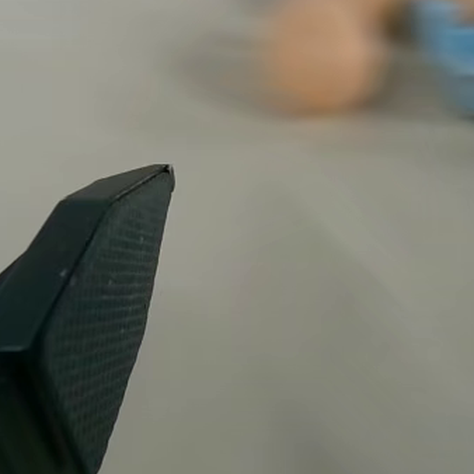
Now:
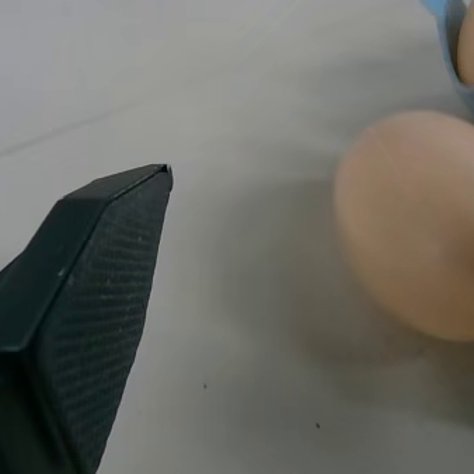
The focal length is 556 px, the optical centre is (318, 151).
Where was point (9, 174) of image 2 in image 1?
out of view
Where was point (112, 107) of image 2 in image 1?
out of view
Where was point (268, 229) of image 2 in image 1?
out of view
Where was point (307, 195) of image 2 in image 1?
out of view
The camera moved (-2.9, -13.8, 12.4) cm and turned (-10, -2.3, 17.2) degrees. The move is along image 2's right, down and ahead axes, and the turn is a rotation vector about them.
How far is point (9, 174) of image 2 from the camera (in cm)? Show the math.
In image 1: out of view, so can't triangulate
Estimated depth ≈ 14.4 cm
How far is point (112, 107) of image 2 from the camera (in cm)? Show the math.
In image 1: out of view, so can't triangulate
Estimated depth ≈ 16.1 cm
